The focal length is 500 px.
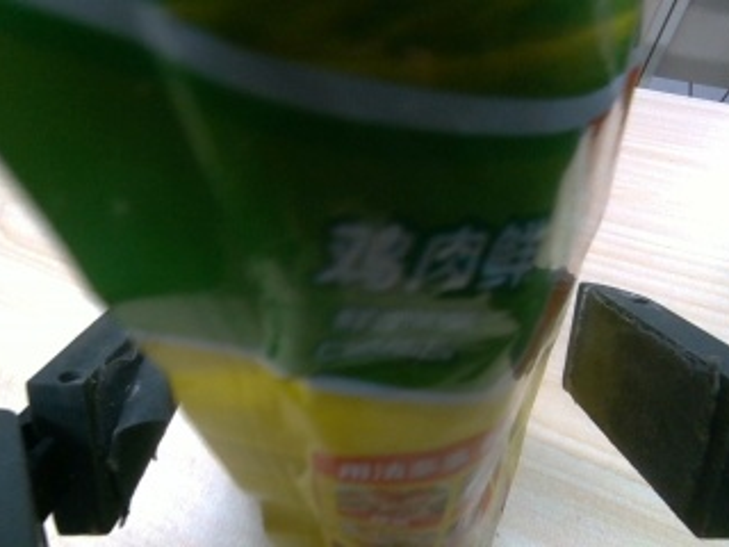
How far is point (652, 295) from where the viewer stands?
22.5cm

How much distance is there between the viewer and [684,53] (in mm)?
1428

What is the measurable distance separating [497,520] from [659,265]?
15.9cm

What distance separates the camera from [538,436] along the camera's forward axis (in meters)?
0.167

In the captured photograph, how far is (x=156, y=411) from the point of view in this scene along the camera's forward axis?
70 millimetres

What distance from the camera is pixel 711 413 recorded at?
69mm

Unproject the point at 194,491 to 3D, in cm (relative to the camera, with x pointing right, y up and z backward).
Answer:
(-5.0, -6.4, -14.3)

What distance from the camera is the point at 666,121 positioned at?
36.6 centimetres

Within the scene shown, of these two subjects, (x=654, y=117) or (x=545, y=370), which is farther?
(x=654, y=117)

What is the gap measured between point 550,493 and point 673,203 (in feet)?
0.662

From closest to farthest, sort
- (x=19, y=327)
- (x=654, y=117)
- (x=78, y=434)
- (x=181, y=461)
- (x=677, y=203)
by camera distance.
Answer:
(x=78, y=434)
(x=181, y=461)
(x=19, y=327)
(x=677, y=203)
(x=654, y=117)

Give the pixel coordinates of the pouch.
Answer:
(329, 263)

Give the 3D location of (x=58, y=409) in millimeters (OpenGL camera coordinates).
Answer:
(-39, -17, -61)

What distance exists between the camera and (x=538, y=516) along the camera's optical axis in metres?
0.147

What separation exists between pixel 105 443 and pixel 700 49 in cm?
176.3

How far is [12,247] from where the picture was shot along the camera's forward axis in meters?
0.216

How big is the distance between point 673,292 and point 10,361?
0.271 m

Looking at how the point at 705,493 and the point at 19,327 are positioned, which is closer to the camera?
the point at 705,493
